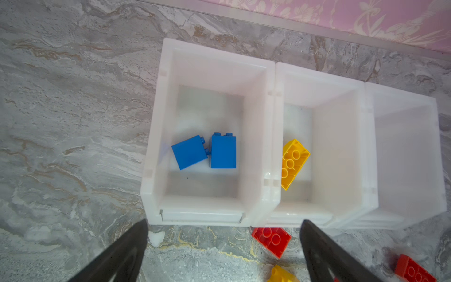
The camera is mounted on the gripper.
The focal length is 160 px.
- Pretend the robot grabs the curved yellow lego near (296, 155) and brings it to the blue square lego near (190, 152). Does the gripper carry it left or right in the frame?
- left
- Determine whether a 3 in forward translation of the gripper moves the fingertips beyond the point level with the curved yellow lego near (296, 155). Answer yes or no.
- no
